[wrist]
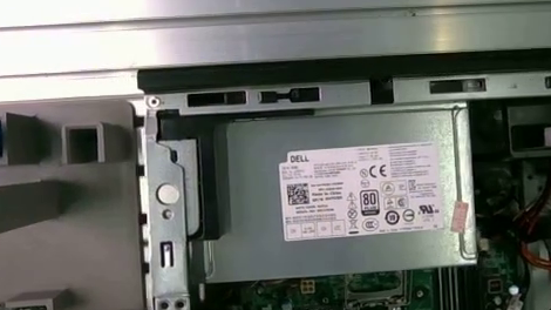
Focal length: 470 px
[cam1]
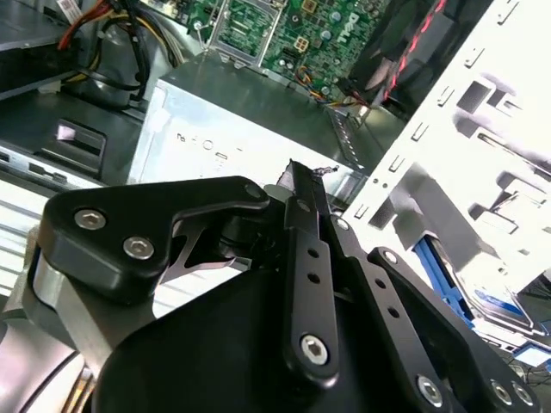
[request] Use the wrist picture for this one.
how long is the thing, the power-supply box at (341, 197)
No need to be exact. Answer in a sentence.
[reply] Lengthwise, the power-supply box at (341, 197) comes in at around 118 mm.
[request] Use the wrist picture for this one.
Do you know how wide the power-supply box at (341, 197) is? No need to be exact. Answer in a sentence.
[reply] The real width of the power-supply box at (341, 197) is roughly 75 mm.
